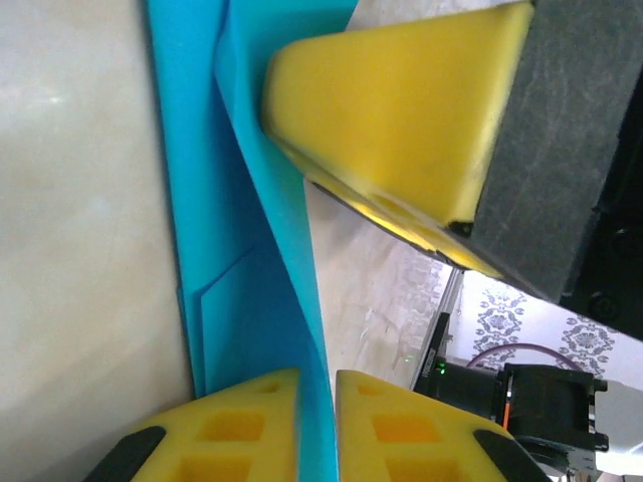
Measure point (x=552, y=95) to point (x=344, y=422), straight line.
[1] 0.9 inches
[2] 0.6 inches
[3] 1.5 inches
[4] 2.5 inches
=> 4
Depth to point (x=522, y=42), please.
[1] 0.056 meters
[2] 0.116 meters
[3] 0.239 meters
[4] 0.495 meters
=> 1
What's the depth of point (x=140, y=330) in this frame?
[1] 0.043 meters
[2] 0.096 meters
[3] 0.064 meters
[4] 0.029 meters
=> 3
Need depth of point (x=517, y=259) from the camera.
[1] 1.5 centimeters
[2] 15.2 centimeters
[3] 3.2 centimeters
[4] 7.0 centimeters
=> 4
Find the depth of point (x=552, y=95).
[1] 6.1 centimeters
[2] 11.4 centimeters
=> 1
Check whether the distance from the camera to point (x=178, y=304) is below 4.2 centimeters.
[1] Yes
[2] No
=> 2
